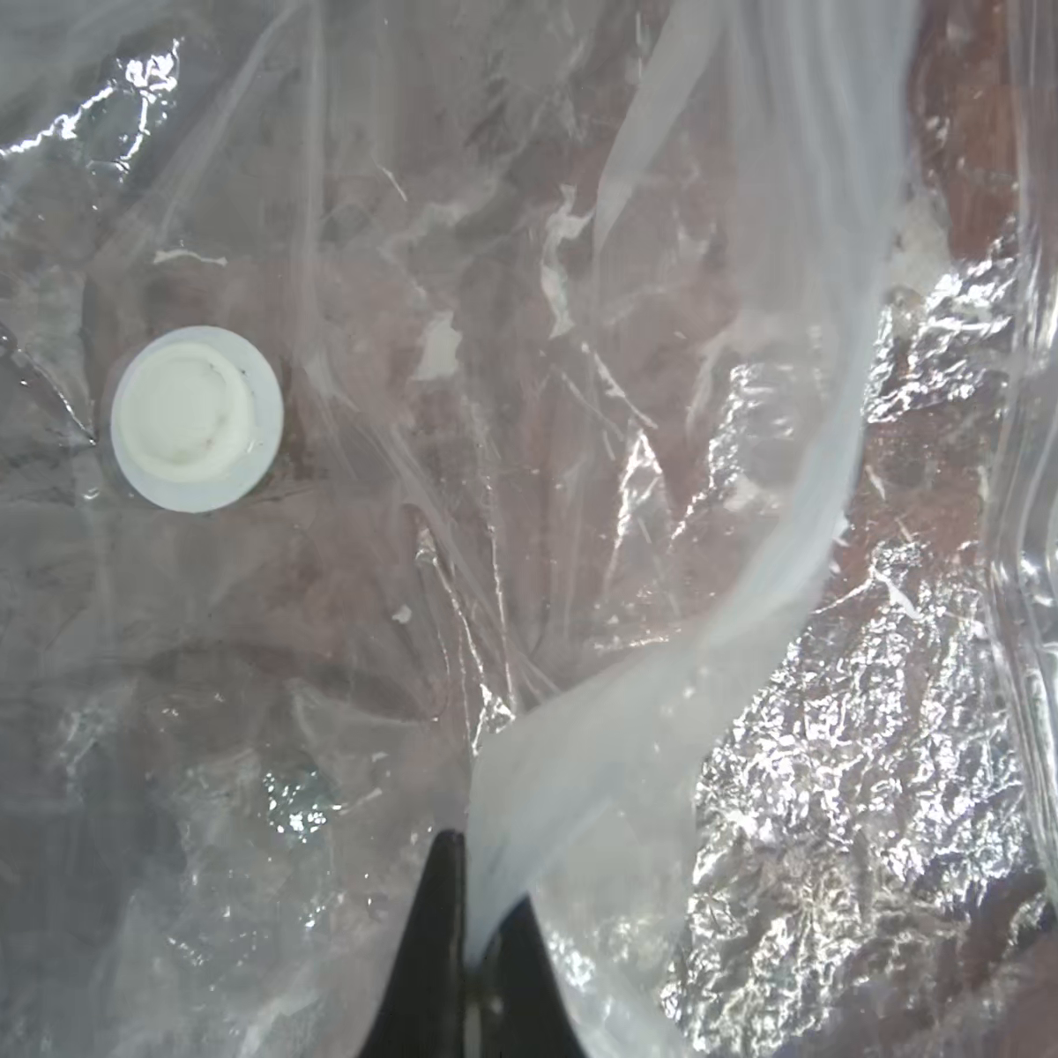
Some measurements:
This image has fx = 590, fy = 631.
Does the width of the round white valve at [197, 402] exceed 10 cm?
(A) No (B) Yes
A
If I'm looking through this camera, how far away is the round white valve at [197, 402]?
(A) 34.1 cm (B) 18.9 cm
B
